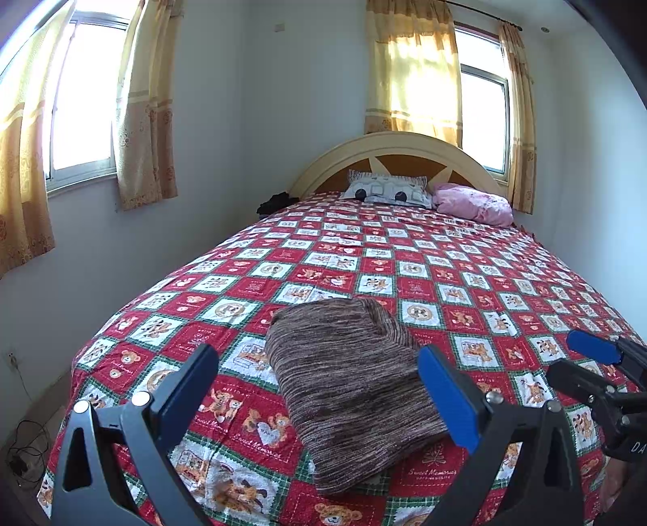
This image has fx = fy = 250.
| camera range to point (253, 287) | 20.2 in |
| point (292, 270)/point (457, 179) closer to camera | Point (292, 270) |
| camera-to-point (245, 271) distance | 23.1 in |
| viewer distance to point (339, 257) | 26.6 in |
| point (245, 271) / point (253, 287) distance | 3.5 in |
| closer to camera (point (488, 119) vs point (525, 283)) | Point (525, 283) |
